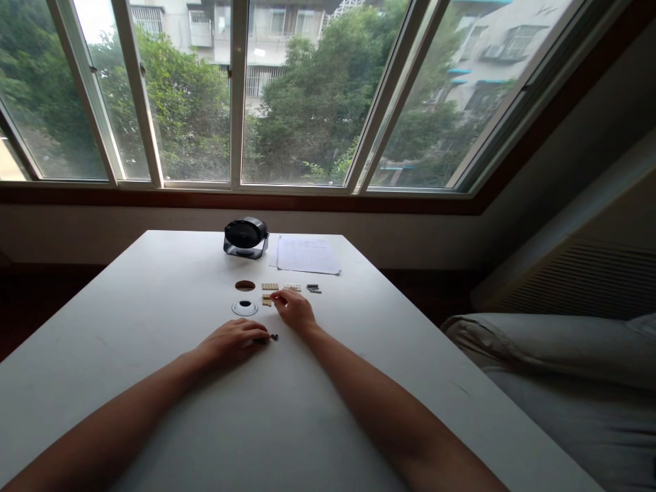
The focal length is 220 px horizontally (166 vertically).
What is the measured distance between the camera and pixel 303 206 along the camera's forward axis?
5.672 ft

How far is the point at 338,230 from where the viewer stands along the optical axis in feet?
6.96

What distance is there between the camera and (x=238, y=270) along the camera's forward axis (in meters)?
0.68

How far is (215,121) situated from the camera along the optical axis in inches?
246.15

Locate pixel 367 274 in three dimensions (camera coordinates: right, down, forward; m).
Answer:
(0.117, 0.126, 0.829)

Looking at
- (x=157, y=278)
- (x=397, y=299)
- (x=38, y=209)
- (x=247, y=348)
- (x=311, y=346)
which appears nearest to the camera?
(x=247, y=348)

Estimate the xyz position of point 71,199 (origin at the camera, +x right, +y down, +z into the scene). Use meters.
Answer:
(-1.582, -0.407, 0.942)

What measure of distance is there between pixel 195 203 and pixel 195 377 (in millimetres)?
1382

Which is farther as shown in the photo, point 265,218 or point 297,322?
point 265,218

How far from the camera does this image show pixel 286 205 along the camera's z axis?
1.64 metres

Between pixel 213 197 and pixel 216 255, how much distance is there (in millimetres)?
827

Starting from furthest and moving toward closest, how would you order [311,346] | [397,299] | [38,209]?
[38,209] → [397,299] → [311,346]

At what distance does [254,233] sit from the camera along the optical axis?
2.299 feet

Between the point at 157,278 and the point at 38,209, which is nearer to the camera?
the point at 157,278

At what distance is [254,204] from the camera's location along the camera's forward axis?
1510 millimetres

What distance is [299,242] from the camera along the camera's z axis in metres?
0.96

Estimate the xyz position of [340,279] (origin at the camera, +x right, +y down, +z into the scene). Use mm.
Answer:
(32, 140, 765)

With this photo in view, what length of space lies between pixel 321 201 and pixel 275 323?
1.32 metres

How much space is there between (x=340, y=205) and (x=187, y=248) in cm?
126.8

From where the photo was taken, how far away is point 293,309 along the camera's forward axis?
19.39 inches

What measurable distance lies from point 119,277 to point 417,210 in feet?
6.50

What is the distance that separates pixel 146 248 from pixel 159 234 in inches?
6.48

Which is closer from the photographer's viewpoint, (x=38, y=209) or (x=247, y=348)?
(x=247, y=348)
